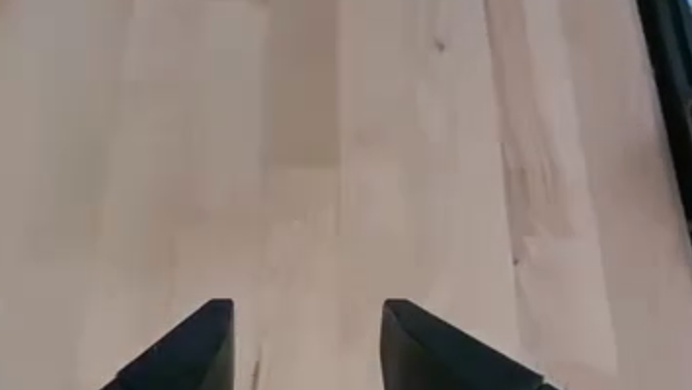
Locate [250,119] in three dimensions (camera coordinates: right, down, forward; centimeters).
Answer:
(-6.0, -4.6, 38.9)

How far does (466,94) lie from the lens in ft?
1.326

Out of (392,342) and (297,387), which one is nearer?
(392,342)

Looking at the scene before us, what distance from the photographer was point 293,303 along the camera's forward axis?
34.1 centimetres

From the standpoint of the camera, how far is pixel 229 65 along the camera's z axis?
0.406m

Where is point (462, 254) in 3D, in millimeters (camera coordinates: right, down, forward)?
(62, 33, 359)

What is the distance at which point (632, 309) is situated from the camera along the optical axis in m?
0.352

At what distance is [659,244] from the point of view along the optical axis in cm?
36.9

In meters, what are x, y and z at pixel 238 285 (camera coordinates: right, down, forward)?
(-0.060, 0.050, 0.344)

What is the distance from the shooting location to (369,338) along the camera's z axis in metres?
0.336

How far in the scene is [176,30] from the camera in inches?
16.38

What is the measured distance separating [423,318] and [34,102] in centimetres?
36.8

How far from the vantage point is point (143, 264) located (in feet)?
1.135

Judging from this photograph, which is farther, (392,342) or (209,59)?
(209,59)

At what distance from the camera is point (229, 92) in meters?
0.397

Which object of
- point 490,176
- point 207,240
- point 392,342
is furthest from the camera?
point 490,176

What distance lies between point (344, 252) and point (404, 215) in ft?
0.135

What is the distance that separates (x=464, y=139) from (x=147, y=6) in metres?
0.230

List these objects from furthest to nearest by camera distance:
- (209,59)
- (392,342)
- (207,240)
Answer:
1. (209,59)
2. (207,240)
3. (392,342)

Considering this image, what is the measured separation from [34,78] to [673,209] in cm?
39.4

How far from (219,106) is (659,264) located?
0.866 feet

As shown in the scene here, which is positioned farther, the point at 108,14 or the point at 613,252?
the point at 108,14

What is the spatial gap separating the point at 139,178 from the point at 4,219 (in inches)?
3.34
